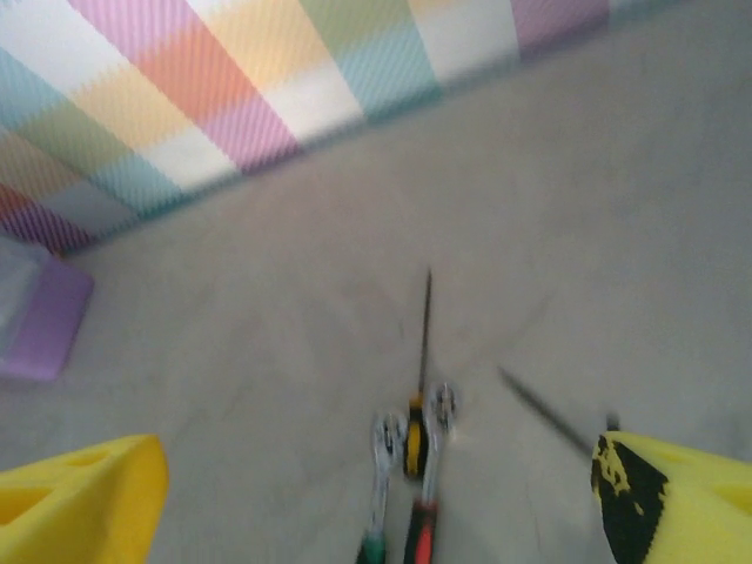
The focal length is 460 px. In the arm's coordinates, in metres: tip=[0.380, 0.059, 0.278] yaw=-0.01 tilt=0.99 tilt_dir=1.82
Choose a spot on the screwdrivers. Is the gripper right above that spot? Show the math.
Screwdrivers: pixel (414, 438)
Going straight down, the gripper lands at: (524, 503)
Gap right in the picture ≈ -0.071 m
Gap up in the picture ≈ 0.045 m
Picture right, in the arm's axes = (cos(yaw), sin(yaw)) = (cos(-0.01), sin(-0.01)) = (1.000, -0.010)
Picture up, in the arm's axes = (-sin(yaw), cos(yaw)) = (0.010, 1.000)
Move = gap right · picture right + gap up · picture up = -0.071 · (1.000, -0.010) + 0.045 · (0.010, 1.000) = (-0.071, 0.046) m
New position = tip + move = (0.380, 0.059) + (-0.071, 0.046) = (0.309, 0.105) m
Distance to move = √((-0.071)² + 0.046²) = 0.085 m
Lined up (within 0.02 m)? 0.085 ≥ 0.02, so no
